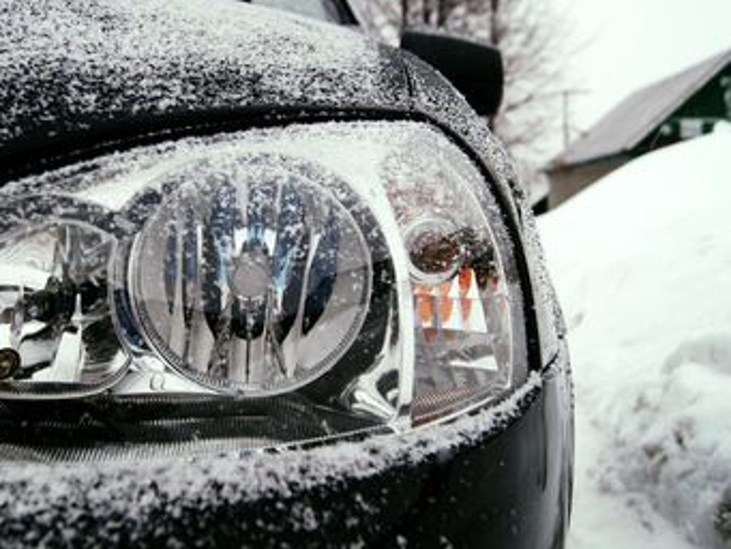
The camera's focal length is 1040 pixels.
- spatial distance the car side mirror at (461, 67) to the point at (329, 104): 77 cm
- spatial distance the point at (386, 432) to the point at (185, 198): 33 cm
- the point at (56, 346) camera distance: 110 cm
